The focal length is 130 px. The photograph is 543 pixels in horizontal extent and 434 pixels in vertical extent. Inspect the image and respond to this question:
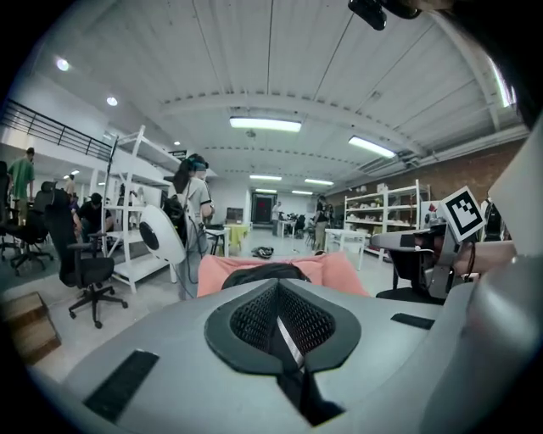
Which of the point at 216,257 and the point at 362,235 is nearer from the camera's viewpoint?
the point at 216,257

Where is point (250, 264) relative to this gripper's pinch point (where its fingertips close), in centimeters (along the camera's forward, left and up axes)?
(39.5, 10.3, -14.5)

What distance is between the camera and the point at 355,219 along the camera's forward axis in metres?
4.190

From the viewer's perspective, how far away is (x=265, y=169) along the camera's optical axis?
4.980 meters

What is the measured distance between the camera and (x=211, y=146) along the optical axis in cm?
316.2

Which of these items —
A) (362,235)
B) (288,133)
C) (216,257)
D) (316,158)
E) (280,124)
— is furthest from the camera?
(316,158)

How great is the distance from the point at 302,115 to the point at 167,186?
108.69 inches

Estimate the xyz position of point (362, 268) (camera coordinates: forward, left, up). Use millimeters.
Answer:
(2475, -2024, -1179)

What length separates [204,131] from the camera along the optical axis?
2.491m

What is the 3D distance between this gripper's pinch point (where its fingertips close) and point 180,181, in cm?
118.2

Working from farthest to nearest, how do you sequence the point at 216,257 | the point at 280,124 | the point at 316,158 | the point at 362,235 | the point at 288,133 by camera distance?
the point at 316,158 > the point at 288,133 > the point at 362,235 > the point at 280,124 > the point at 216,257

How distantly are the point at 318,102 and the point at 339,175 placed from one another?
149.25 inches

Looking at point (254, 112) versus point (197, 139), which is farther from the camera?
point (197, 139)

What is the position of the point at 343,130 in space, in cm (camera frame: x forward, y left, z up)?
(223.4, -147.0, 183.0)

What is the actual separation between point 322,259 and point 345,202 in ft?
16.252

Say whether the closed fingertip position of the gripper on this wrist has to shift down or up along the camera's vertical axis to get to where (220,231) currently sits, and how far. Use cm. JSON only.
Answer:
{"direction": "down", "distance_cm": 16.5}

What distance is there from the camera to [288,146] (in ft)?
10.413

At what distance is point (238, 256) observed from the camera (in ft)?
9.402

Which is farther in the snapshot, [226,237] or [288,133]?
[288,133]

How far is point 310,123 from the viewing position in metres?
2.194

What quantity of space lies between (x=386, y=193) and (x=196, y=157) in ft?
14.323

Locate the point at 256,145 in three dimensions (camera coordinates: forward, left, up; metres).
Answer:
(3.205, 0.469, 1.945)

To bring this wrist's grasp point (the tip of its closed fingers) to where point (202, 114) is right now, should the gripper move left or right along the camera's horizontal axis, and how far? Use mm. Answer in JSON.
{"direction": "left", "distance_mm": 1403}

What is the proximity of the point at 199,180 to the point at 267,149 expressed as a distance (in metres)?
2.925

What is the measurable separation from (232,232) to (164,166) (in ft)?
6.533

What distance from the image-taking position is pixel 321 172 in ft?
15.820

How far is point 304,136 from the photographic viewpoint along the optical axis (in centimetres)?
265.8
